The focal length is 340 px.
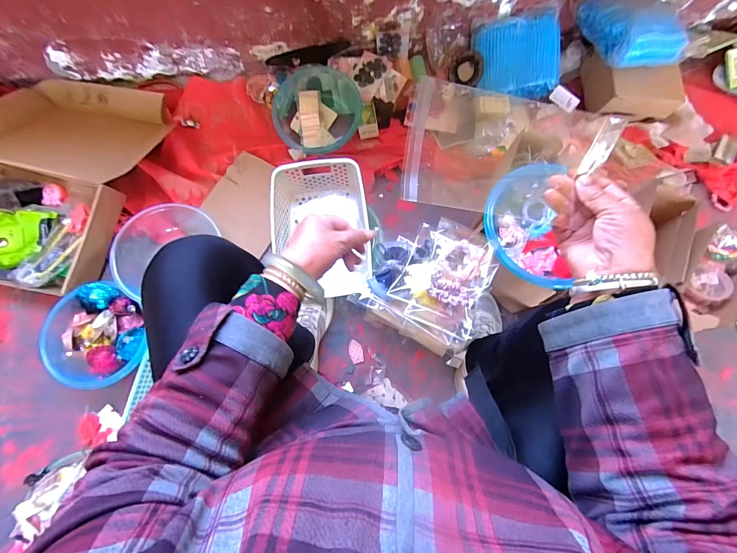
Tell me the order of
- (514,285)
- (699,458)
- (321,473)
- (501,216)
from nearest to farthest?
1. (321,473)
2. (699,458)
3. (501,216)
4. (514,285)

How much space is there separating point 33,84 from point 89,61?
0.201 metres

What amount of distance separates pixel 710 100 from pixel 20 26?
1.836 meters

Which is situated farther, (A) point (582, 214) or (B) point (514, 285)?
(B) point (514, 285)

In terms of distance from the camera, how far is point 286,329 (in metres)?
0.341

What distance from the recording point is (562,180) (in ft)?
1.112

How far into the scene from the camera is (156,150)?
34.58 inches

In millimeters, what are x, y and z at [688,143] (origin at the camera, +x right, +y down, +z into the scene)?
(871, -363, 917)

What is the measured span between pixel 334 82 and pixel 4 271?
0.924 metres

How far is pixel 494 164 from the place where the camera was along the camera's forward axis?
896mm

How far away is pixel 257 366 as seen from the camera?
313 millimetres

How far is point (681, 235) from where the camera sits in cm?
71.9

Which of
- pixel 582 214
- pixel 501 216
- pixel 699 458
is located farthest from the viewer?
pixel 501 216

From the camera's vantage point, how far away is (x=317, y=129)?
886 millimetres

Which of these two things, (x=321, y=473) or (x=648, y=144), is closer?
(x=321, y=473)

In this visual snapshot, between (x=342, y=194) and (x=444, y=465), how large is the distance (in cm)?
67.5

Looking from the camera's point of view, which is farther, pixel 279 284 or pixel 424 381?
pixel 424 381

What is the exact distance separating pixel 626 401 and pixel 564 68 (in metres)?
1.042

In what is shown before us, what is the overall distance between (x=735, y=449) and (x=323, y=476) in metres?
1.071

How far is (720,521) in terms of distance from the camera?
23.7cm

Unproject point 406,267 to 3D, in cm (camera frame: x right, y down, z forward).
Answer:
(6.6, -1.6, 57.7)

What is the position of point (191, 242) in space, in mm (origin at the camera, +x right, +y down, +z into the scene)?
(-199, -38, 379)

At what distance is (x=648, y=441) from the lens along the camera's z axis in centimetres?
26.3
